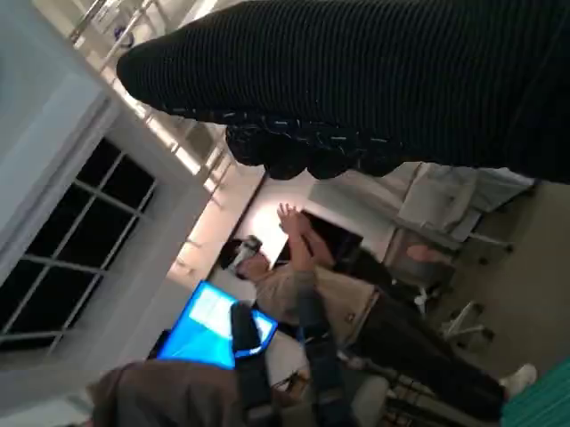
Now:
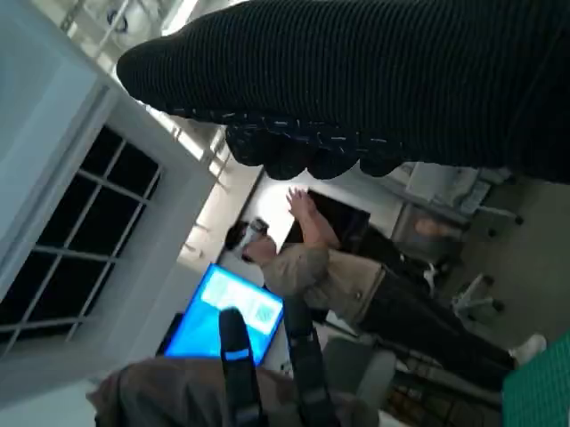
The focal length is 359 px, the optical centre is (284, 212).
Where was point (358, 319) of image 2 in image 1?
[350, 342]
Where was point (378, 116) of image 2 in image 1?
on the gripper
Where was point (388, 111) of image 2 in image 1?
on the gripper
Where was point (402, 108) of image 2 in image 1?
on the gripper
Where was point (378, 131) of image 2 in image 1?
on the gripper
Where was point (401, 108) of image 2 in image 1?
on the gripper
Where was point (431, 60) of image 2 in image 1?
on the gripper
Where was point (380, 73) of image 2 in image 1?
on the gripper
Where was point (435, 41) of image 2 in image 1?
on the gripper
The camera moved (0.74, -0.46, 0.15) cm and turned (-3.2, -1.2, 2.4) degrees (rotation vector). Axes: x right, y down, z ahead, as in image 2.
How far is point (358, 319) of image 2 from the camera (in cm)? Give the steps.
Same point in image 1: (350, 342)
Lens distortion: small
With the camera's turn undone = (350, 342) rotated by (3.2, 1.2, -2.4) degrees = (361, 317)
Disparity in x = 361 - 358 = 3 px, too small to triangulate
Depth by eye ≈ 121.3 cm
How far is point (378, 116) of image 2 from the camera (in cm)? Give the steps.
Same point in image 1: it moves with the camera, so can't triangulate
Depth by eye ≈ 6.8 cm
